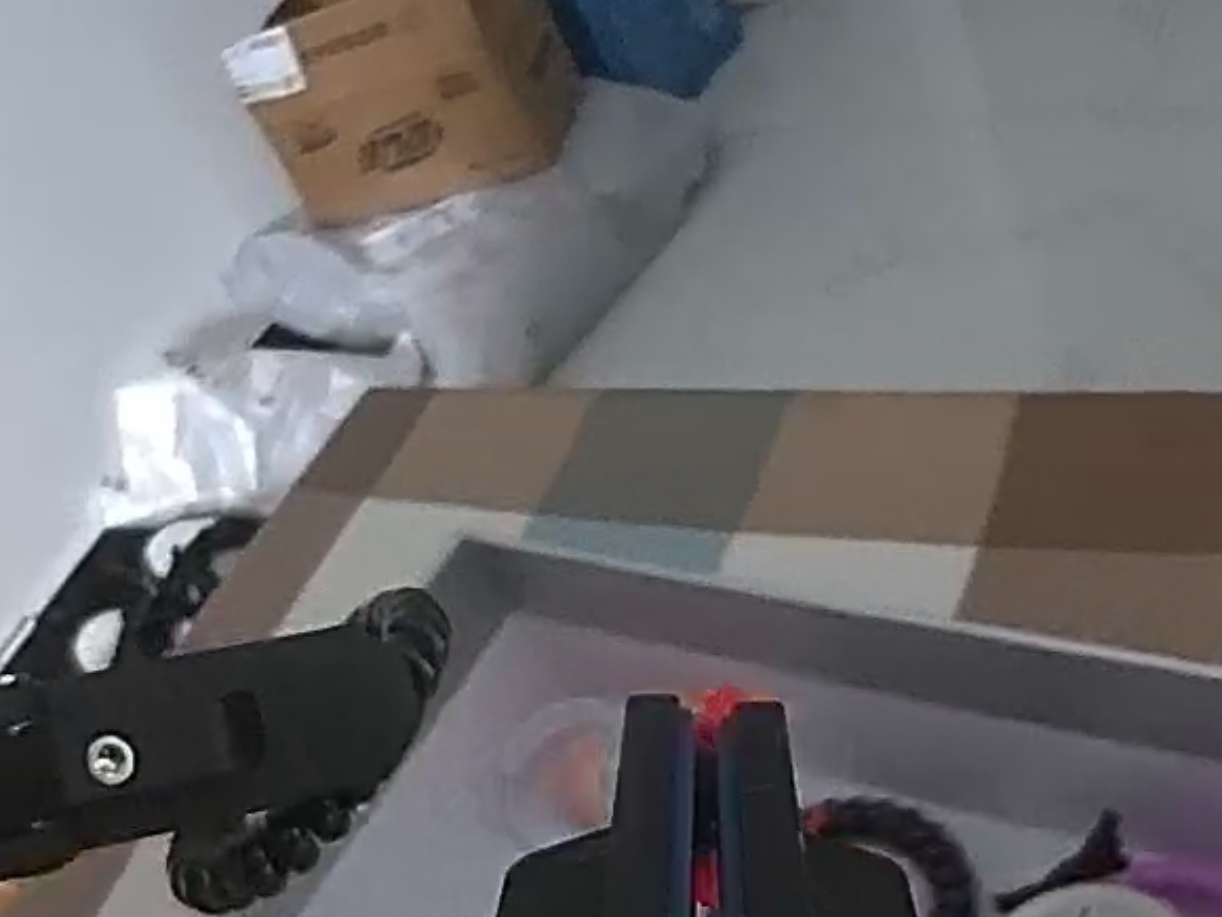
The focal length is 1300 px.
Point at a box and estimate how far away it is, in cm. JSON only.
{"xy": [409, 72], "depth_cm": 112.8}
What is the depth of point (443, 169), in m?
1.185
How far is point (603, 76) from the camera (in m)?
1.347
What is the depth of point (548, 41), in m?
1.225
